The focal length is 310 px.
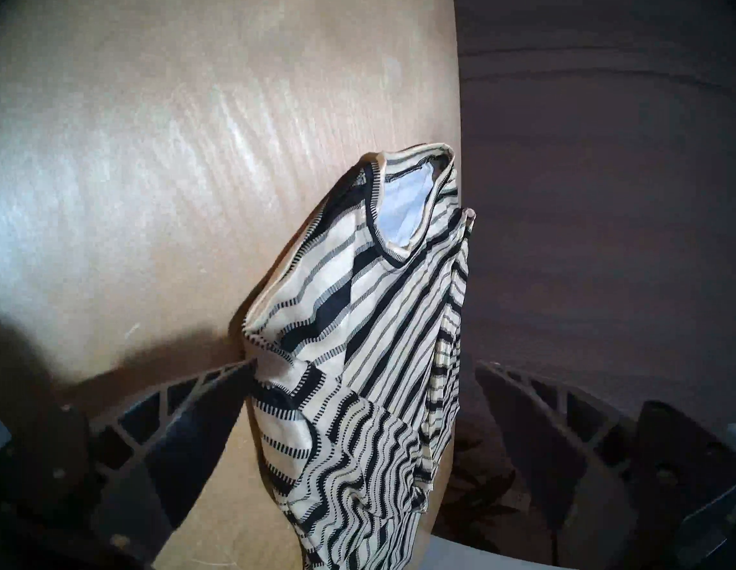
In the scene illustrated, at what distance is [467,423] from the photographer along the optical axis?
1.479m

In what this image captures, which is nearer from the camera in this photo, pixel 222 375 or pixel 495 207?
pixel 222 375

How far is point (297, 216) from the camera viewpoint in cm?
16.8

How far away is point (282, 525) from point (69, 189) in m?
0.214

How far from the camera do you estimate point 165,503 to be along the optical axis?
6.2cm

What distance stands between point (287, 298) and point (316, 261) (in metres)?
0.032

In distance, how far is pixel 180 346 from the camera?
11.6cm

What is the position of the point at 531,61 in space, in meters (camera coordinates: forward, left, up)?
(0.790, -0.471, 0.648)

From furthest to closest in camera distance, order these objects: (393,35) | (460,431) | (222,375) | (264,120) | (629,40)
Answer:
(460,431) > (629,40) > (393,35) > (264,120) > (222,375)

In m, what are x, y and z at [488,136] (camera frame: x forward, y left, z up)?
(0.935, -0.379, 0.468)

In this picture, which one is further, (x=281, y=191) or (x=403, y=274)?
(x=403, y=274)

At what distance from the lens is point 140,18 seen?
7.9cm

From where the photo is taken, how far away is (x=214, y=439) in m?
0.086

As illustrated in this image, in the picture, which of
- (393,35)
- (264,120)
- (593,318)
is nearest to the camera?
(264,120)

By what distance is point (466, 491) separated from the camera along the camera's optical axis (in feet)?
4.233

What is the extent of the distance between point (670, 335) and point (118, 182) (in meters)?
1.433

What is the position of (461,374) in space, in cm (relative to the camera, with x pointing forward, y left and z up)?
(136.9, -41.5, -39.8)

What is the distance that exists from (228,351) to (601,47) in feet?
3.737

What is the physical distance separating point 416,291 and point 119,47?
32.8cm

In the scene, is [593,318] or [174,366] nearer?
[174,366]

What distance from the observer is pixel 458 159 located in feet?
1.715

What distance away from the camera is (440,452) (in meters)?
0.628

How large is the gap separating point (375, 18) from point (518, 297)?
1.080 metres
